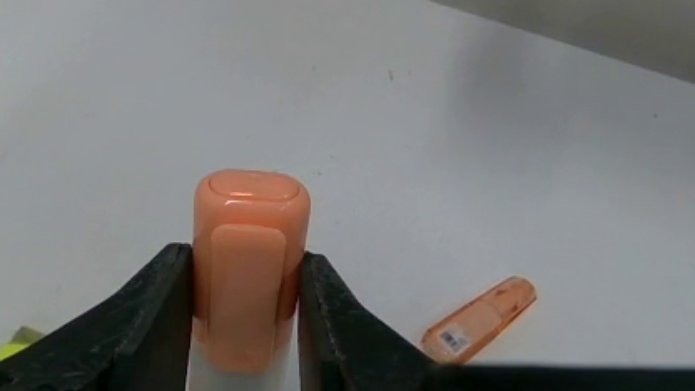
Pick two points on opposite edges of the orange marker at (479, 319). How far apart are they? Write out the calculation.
Actual size ≈ 2.5 cm
Endpoints: (468, 302), (492, 339)
Size in the image = √((492 − 468)² + (339 − 302)²) = 44 px
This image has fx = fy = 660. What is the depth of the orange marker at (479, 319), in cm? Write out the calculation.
Depth = focal length × actual size / size in the image = 660 × 2.5 / 44 = 37.5 cm
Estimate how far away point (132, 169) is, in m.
0.460
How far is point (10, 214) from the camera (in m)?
0.429
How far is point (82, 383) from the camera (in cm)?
7.1
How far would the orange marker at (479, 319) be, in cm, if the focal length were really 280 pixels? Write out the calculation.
Depth = focal length × actual size / size in the image = 280 × 2.5 / 44 = 15.9 cm
